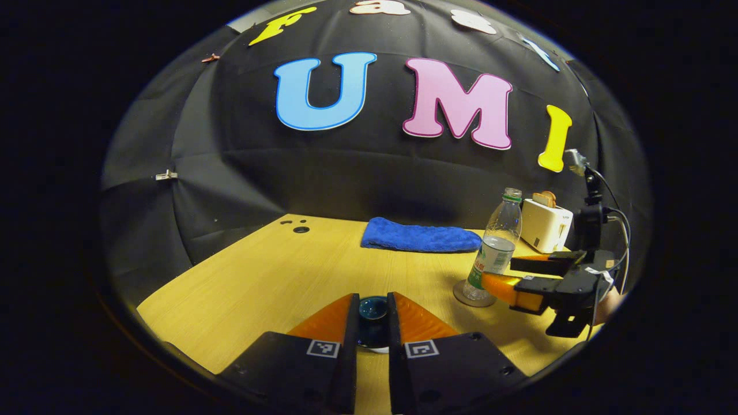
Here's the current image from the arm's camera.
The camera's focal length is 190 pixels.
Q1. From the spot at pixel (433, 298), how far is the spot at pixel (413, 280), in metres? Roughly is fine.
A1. approx. 0.07m

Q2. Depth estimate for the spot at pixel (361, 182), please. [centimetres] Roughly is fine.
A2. approx. 57cm

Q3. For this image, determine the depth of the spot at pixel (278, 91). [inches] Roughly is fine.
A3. approx. 17in

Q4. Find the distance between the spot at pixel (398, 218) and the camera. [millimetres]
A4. approx. 618mm

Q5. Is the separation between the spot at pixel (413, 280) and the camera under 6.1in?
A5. no

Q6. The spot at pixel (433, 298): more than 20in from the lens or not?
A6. no

